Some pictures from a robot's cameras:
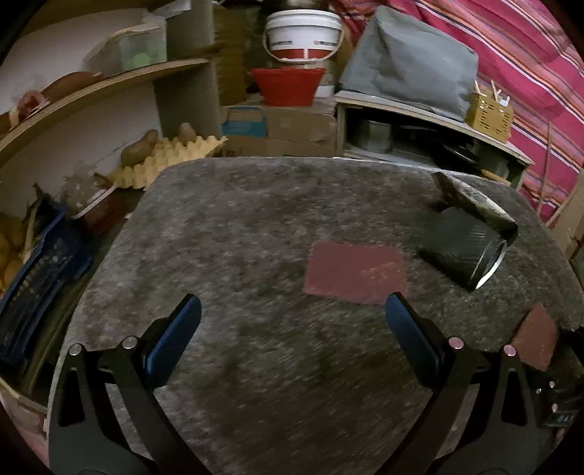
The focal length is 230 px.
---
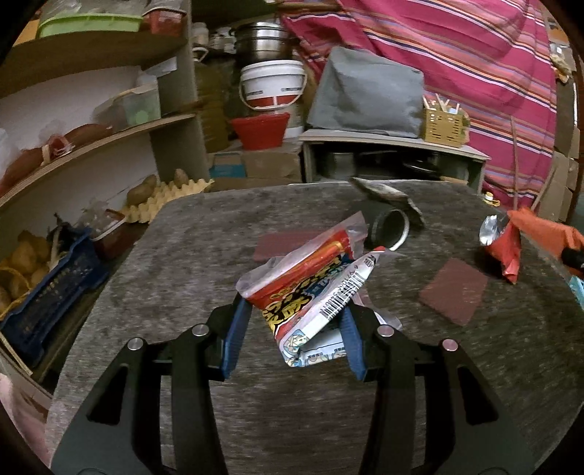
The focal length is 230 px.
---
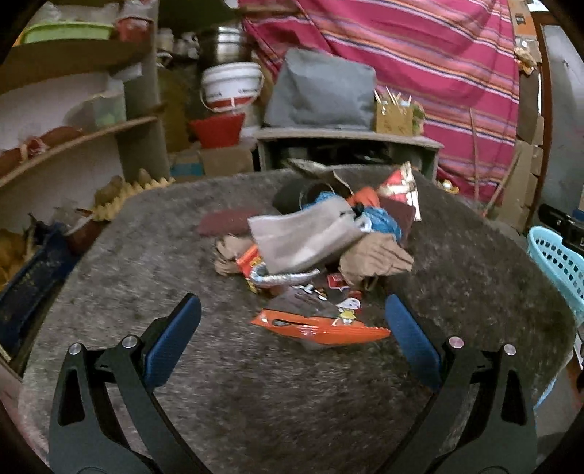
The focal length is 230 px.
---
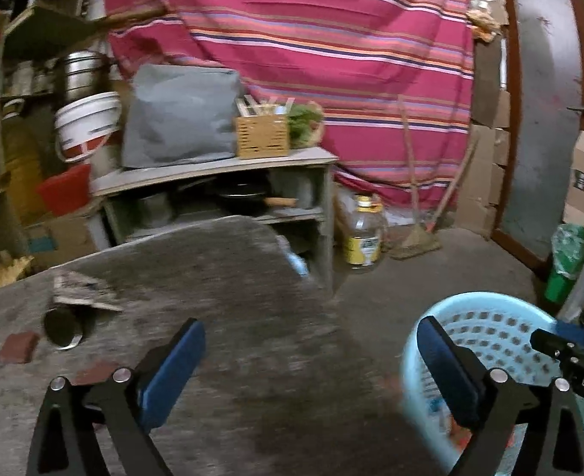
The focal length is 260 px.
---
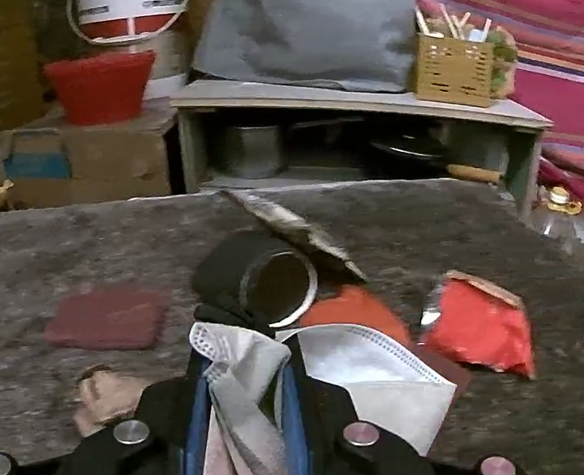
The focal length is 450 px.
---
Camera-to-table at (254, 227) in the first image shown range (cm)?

~23.2 centimetres.

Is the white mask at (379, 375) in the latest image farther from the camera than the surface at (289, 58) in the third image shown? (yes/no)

No.

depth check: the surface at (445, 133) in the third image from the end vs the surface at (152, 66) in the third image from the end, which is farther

The surface at (445, 133) in the third image from the end.

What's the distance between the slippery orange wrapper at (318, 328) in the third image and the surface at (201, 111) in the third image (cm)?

~113.5 centimetres.

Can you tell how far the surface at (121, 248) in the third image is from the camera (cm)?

~28.2 centimetres.

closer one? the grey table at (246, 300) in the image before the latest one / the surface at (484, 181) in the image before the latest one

The grey table at (246, 300) in the image before the latest one.

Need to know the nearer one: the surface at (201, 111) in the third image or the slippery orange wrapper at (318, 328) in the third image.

The slippery orange wrapper at (318, 328) in the third image.

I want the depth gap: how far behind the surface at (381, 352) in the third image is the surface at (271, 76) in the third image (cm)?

~84.7 centimetres.

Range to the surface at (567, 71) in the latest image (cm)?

~112.7 centimetres.

